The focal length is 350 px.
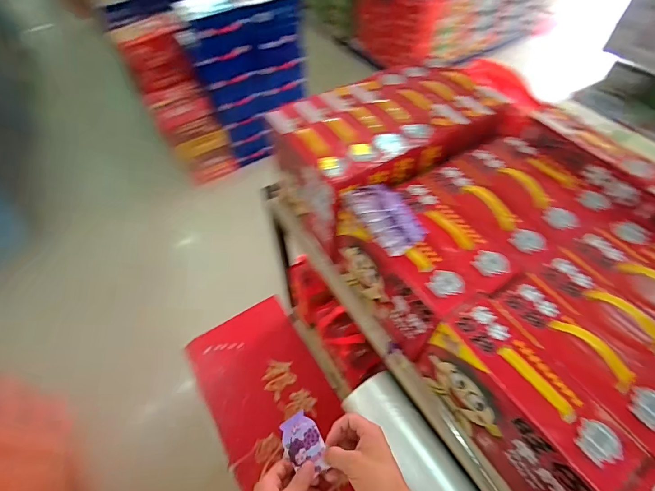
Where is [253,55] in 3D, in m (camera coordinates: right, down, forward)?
(-0.371, -0.952, 1.755)

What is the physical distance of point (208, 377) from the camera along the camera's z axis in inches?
59.43

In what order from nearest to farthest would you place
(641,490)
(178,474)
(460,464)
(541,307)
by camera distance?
(641,490) → (541,307) → (460,464) → (178,474)

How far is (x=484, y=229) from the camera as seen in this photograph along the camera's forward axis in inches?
25.28

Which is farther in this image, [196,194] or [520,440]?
[196,194]

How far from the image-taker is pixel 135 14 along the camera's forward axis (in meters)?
2.021

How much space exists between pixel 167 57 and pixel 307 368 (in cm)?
165.9

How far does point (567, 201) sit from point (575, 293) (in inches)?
8.83

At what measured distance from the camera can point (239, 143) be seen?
6.640 feet

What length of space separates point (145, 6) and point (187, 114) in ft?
2.253

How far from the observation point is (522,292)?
574mm

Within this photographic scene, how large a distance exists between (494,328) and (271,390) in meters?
1.158

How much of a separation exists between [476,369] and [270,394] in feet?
3.703

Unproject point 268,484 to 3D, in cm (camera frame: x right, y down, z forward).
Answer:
(-7.5, 30.6, 44.8)

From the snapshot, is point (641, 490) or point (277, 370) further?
point (277, 370)

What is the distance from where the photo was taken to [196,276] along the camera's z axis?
2.246 metres

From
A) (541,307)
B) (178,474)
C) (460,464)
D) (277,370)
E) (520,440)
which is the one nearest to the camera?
(520,440)

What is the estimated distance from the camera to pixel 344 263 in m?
0.778

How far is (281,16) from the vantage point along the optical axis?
171.3cm

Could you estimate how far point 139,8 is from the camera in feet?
6.578

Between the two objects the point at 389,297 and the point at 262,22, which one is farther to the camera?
the point at 262,22

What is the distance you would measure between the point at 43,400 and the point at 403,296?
1.344 m

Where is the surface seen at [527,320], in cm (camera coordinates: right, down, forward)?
(31.1, 11.7, 54.5)
